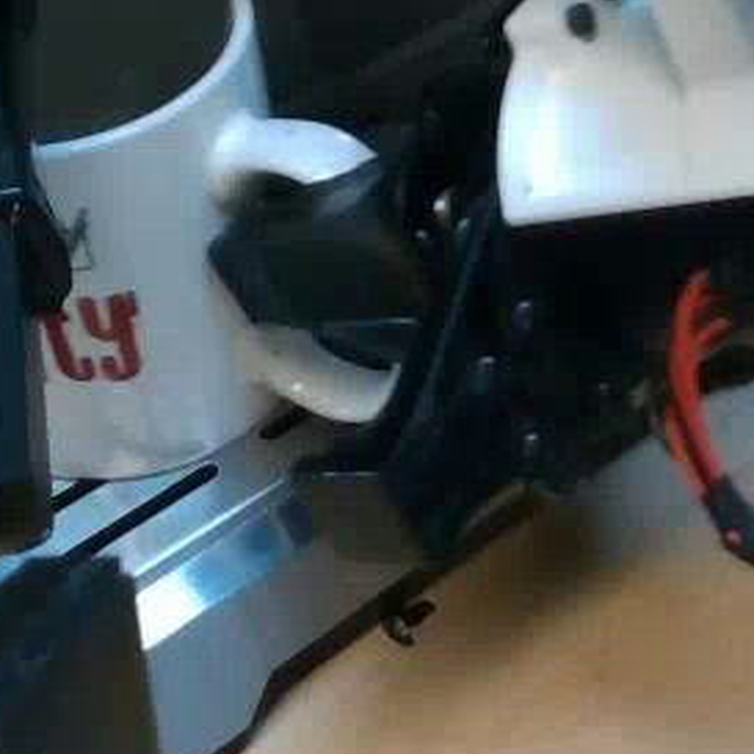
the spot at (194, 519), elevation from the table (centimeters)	5.5
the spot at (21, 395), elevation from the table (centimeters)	19.1
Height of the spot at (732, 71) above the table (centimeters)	19.5
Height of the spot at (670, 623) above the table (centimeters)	0.0
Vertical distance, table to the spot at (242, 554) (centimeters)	5.3
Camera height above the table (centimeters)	34.1
